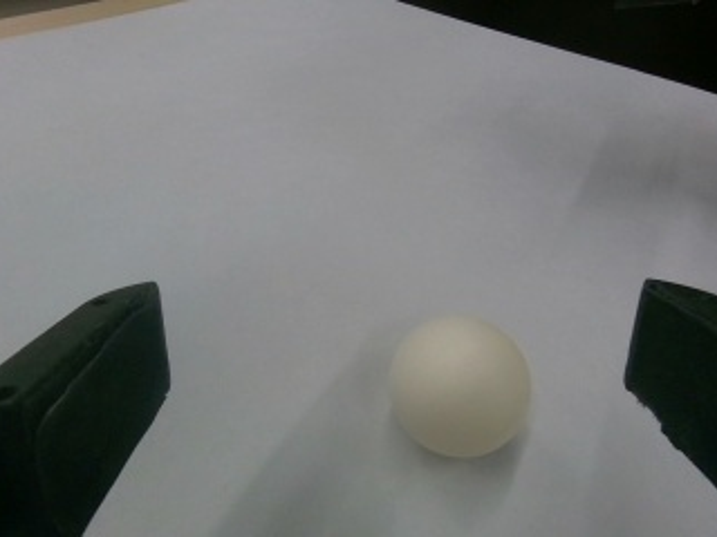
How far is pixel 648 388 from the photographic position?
0.080m

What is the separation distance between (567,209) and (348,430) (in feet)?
0.572

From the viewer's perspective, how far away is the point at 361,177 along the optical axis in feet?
0.836

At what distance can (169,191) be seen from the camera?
228 mm

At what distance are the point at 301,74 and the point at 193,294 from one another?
213 mm

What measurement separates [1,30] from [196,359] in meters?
0.384

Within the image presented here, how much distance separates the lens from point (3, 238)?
0.193 m

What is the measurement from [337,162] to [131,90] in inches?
5.59

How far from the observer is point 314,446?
147 mm

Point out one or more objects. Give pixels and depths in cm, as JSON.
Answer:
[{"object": "ball", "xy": [458, 383], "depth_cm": 13.2}, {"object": "white worktop", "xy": [209, 157], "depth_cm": 25.2}]

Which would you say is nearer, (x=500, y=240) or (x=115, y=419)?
(x=115, y=419)

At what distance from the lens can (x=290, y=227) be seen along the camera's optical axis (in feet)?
0.720

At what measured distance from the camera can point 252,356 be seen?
0.167 metres

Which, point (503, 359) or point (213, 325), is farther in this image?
point (213, 325)

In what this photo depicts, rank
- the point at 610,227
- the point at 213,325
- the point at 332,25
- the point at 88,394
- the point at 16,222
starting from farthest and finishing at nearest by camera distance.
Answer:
1. the point at 332,25
2. the point at 610,227
3. the point at 16,222
4. the point at 213,325
5. the point at 88,394

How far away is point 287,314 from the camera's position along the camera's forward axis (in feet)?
0.601

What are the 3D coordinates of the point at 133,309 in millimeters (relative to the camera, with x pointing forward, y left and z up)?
(74, 35, -6)

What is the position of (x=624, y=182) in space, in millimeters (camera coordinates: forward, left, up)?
(284, -154, 50)
